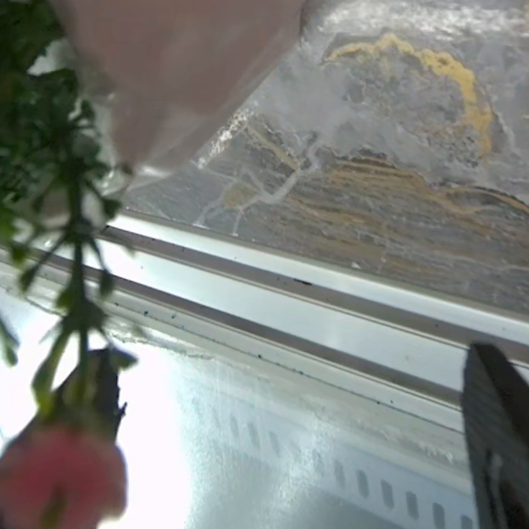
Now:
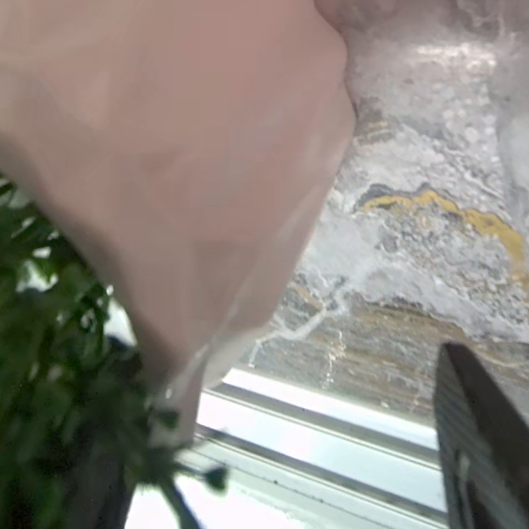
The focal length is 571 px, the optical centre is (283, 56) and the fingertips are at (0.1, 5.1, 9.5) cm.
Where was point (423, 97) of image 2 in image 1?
out of view
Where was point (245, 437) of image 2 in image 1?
[231, 310]
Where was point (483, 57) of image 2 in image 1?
out of view
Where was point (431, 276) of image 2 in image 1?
[393, 124]
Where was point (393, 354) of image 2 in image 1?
[362, 210]
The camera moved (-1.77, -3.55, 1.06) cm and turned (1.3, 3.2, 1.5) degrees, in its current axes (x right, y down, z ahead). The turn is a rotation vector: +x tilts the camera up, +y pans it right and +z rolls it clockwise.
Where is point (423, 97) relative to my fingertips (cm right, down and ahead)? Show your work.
Match in image 1: out of view, so can't triangulate
Depth ≈ 13.9 cm
Right of the camera = (x - centre x) × depth / focal length = (423 - 283) × 13.9 / 571 = 3.4 cm
Down from the camera = (y - centre y) × depth / focal length = (97 - 56) × 13.9 / 571 = 1.0 cm
Offset = (right, down, depth) - fingertips = (3.4, 1.0, 13.9) - (0.1, 5.1, 9.5) = (3.3, -4.1, 4.4) cm
Would closing now pinch that exact spot? no
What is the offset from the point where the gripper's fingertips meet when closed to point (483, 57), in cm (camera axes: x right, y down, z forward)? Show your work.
Match in image 1: out of view, so can't triangulate
Depth ≈ 12.9 cm
Right of the camera = (x - centre x) × depth / focal length = (483 - 283) × 12.9 / 571 = 4.5 cm
Down from the camera = (y - centre y) × depth / focal length = (57 - 56) × 12.9 / 571 = 0.0 cm
Offset = (right, down, depth) - fingertips = (4.5, 0.0, 12.9) - (0.1, 5.1, 9.5) = (4.4, -5.1, 3.4) cm
Would closing now pinch that exact spot? no
